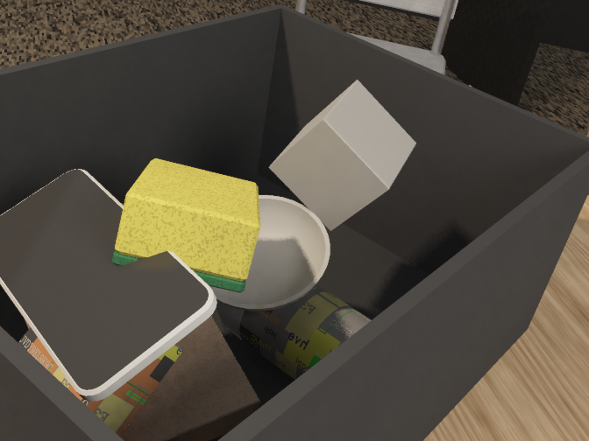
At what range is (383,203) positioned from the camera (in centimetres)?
64.0

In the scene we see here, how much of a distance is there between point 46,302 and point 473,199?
0.341 m

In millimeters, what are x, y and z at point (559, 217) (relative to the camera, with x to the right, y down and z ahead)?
(174, -2, 487)

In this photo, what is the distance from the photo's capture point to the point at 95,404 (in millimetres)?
353

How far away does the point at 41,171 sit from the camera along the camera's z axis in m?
0.515

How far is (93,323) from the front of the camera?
14.04 inches

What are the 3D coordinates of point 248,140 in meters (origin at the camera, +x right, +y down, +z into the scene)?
(-0.043, -0.075, 0.691)

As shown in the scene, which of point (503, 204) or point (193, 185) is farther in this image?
point (503, 204)

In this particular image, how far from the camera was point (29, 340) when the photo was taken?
404 mm

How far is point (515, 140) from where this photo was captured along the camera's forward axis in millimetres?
540

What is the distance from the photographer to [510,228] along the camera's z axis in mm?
400

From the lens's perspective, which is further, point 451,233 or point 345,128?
point 451,233

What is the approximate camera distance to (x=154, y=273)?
37.0cm

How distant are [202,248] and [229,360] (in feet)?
0.282

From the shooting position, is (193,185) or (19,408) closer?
(19,408)

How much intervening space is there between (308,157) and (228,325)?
131 millimetres

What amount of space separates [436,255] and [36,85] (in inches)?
13.44
